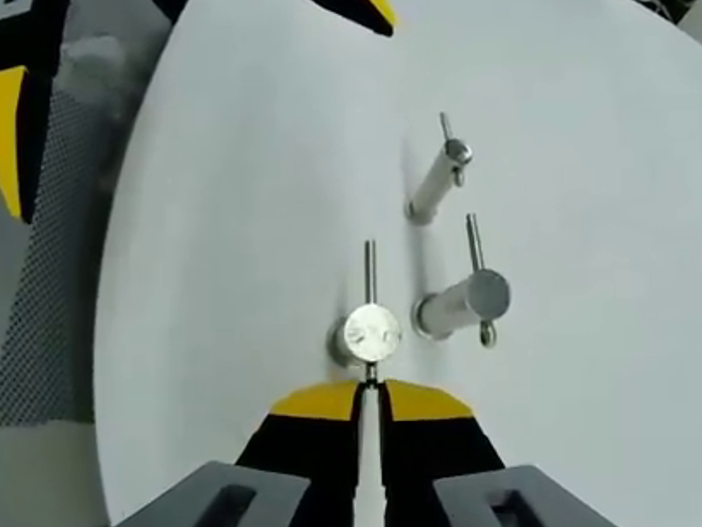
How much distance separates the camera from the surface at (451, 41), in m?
0.253 m

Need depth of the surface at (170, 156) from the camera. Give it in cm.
19.7 cm

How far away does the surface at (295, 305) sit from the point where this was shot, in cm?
18.2 cm

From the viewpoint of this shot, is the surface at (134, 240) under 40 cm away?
Yes

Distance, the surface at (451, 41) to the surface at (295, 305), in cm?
24.3 cm

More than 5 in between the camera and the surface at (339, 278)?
Yes

